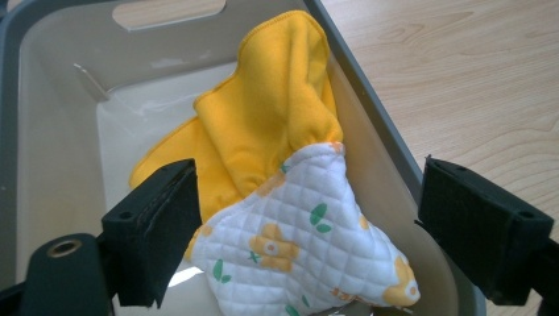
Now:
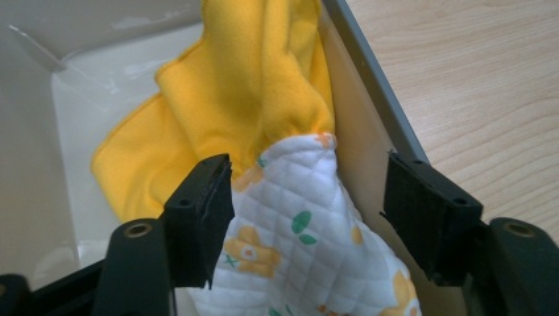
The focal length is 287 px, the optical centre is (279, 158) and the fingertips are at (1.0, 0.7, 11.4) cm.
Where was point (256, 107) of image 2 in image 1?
[281, 124]
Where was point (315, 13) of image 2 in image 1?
[325, 56]
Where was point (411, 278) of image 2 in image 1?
[410, 265]
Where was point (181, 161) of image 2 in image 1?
[211, 173]
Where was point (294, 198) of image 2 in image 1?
[312, 194]
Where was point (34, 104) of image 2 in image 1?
[85, 127]
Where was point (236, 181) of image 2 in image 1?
[260, 187]
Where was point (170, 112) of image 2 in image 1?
[204, 132]
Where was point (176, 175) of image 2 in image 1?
[204, 185]
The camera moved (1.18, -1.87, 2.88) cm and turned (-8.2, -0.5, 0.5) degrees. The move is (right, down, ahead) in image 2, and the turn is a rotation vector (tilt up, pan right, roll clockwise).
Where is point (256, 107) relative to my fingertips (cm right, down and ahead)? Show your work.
In image 1: (281, 124)
Lens distortion: small
With the camera's turn undone = (281, 124) rotated by (8.2, 0.5, -0.5) degrees = (283, 81)
Shift in x = 283 − 256 = 27 px
Pixels from centre = 283 − 279 = 4 px
Depth = (focal length × move right − pixels from centre × move ahead) / shift = (287 × 1.18 − 4 × 2.88) / 27 = (338.66 − 11.52) / 27 = 327.14 / 27 = 12.1 cm
Right of the camera = (x − centre x) × depth / focal length = (256 − 279) × 12.1 / 287 = -1.0 cm
Down from the camera = (y − centre y) × depth / focal length = (107 − 158) × 12.1 / 287 = -2.2 cm
From the fingertips = (right, down, depth) − fingertips = (-1.0, -2.2, 12.1) − (1.0, 0.7, 11.4) = (-2.0, -2.9, 0.7) cm
Is that point where the fingertips would close? no
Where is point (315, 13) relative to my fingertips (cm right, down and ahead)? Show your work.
In image 1: (325, 56)
Lens distortion: small
With the camera's turn undone = (325, 56) rotated by (8.2, 0.5, -0.5) degrees = (330, 6)
Shift in x = 330 − 315 = 15 px
Pixels from centre = 330 − 279 = 51 px
Depth = (focal length × move right − pixels from centre × move ahead) / shift = (287 × 1.18 − 51 × 2.88) / 15 = (338.66 − 146.88) / 15 = 191.78 / 15 = 12.8 cm
Right of the camera = (x − centre x) × depth / focal length = (315 − 279) × 12.8 / 287 = 1.6 cm
Down from the camera = (y − centre y) × depth / focal length = (13 − 158) × 12.8 / 287 = -6.5 cm
From the fingertips = (right, down, depth) − fingertips = (1.6, -6.5, 12.8) − (1.0, 0.7, 11.4) = (0.6, -7.2, 1.4) cm
Is that point where the fingertips would close? no
